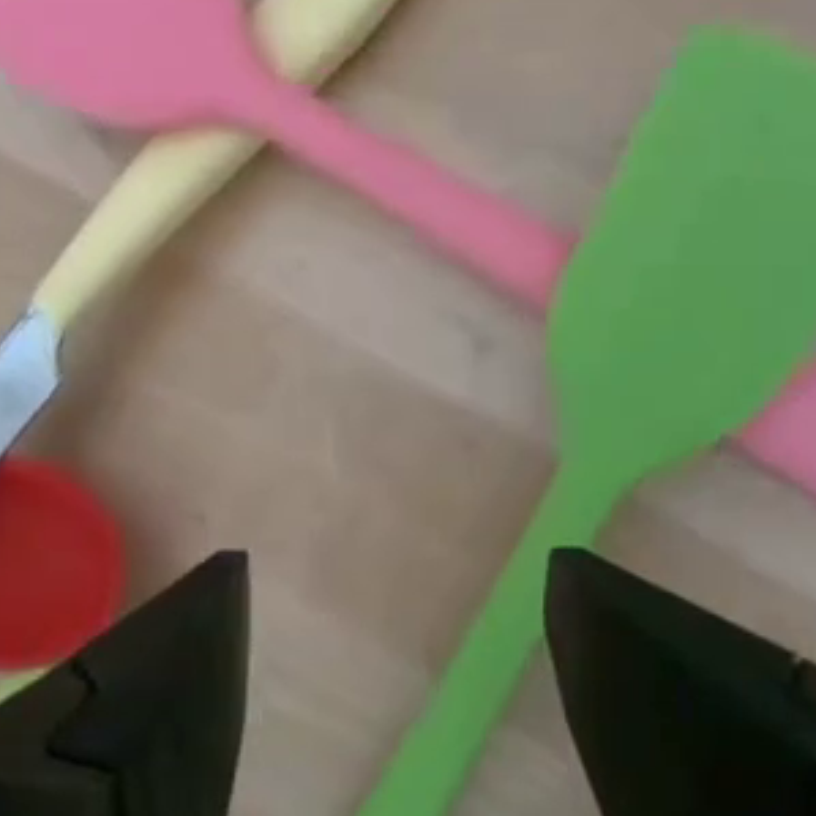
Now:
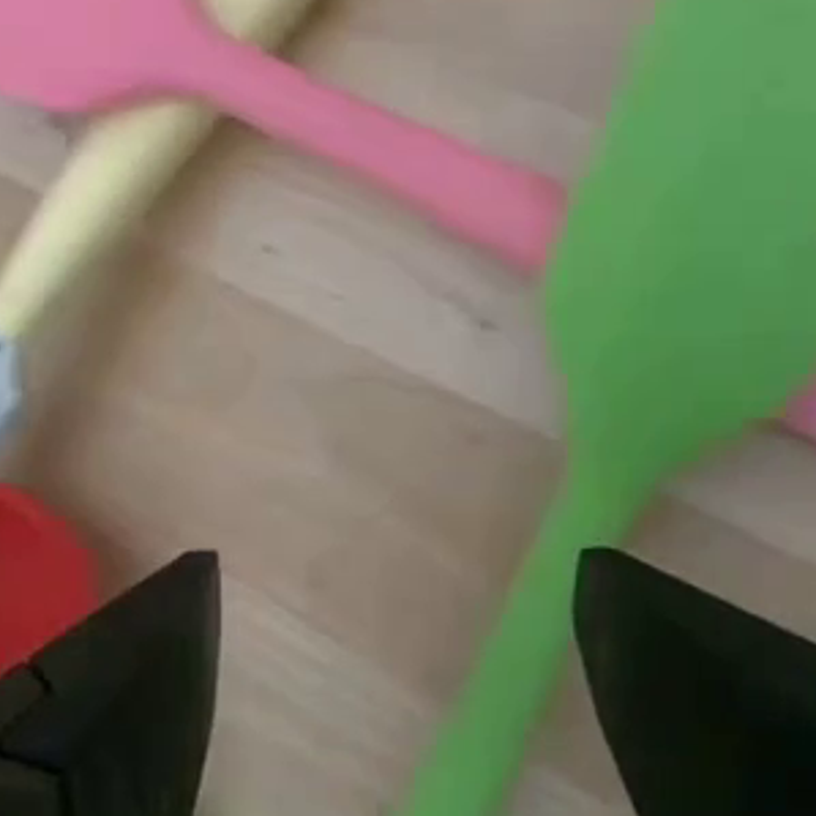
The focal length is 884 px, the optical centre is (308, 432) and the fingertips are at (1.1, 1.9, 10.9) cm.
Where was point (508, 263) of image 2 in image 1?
[516, 299]
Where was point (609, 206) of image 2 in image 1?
[610, 255]
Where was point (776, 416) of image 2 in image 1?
[728, 439]
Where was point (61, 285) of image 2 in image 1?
[107, 282]
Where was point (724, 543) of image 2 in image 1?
[682, 542]
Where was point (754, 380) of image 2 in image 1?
[718, 406]
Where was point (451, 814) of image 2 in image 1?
[437, 770]
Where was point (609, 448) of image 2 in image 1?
[591, 457]
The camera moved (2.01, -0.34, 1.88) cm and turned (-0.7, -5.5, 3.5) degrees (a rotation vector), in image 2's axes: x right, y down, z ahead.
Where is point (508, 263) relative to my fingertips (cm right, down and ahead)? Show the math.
Match in image 1: (516, 299)
Lens distortion: small
Without the rotation = (516, 299) rotated by (0.7, 5.5, -3.5) degrees = (599, 269)
Parallax in x = 599 - 508 = 91 px
Pixels from centre = 599 - 308 = 291 px
Depth = (focal length * move right - pixels from centre * move ahead) / parallax = (884 * 2.01 - 291 * 1.88) / 91 = (1776.84 - 547.08) / 91 = 1229.76 / 91 = 13.5 cm
Right of the camera = (x - centre x) * depth / focal length = (508 - 308) * 13.5 / 884 = 3.1 cm
Down from the camera = (y - centre y) * depth / focal length = (263 - 432) * 13.5 / 884 = -2.6 cm
From the fingertips = (right, down, depth) - fingertips = (3.1, -2.6, 13.5) - (1.1, 1.9, 10.9) = (2.0, -4.5, 2.6) cm
Between the fingers? no
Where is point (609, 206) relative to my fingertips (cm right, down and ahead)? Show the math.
Match in image 1: (610, 255)
Lens distortion: small
Without the rotation = (610, 255) rotated by (0.7, 5.5, -3.5) degrees = (697, 215)
Parallax in x = 697 - 609 = 88 px
Pixels from centre = 697 - 308 = 389 px
Depth = (focal length * move right - pixels from centre * move ahead) / parallax = (884 * 2.01 - 389 * 1.88) / 88 = (1776.84 - 731.32) / 88 = 1045.52 / 88 = 11.9 cm
Right of the camera = (x - centre x) * depth / focal length = (609 - 308) * 11.9 / 884 = 4.1 cm
Down from the camera = (y - centre y) * depth / focal length = (206 - 432) * 11.9 / 884 = -3.0 cm
From the fingertips = (right, down, depth) - fingertips = (4.1, -3.0, 11.9) - (1.1, 1.9, 10.9) = (3.0, -4.9, 1.0) cm
Between the fingers? no
